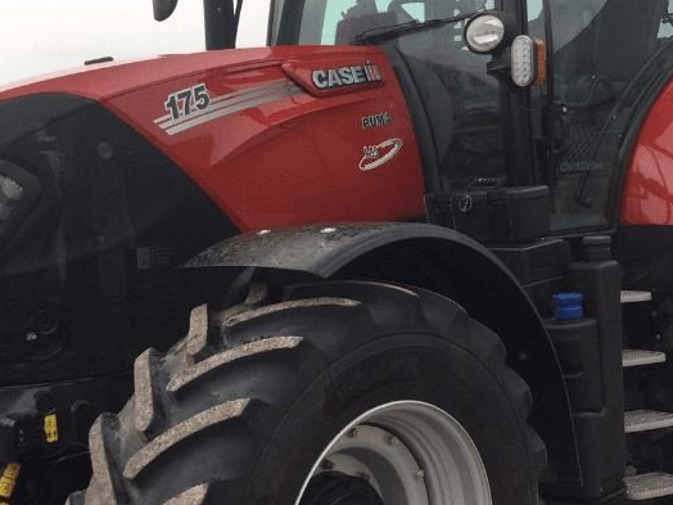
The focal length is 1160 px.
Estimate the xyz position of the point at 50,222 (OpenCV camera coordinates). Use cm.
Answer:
(-69, -7, 286)

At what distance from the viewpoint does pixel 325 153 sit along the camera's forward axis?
3.26 m

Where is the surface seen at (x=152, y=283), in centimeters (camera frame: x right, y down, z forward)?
(-47, 8, 299)

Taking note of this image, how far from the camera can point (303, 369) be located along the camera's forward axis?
2.42m

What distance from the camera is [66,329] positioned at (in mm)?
2911

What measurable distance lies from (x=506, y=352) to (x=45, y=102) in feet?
4.43

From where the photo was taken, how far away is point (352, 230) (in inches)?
106

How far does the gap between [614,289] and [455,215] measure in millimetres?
526

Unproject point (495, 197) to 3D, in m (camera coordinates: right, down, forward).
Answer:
(0.47, -0.16, 3.44)

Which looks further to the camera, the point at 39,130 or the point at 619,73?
the point at 619,73

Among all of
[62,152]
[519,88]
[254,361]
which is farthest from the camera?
[519,88]

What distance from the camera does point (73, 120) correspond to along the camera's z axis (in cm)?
288

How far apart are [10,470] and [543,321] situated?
1501 mm

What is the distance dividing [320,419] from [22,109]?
1.11 meters

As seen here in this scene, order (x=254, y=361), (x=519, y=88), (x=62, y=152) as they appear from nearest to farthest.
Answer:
(x=254, y=361), (x=62, y=152), (x=519, y=88)

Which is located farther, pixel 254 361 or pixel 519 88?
pixel 519 88

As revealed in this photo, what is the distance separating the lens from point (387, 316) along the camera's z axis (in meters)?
2.60

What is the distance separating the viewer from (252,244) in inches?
109

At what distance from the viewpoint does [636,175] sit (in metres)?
3.80

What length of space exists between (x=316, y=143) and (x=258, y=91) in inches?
8.7

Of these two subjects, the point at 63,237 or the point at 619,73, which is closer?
the point at 63,237

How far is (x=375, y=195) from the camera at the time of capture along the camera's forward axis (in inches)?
134

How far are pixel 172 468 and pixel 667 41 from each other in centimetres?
271
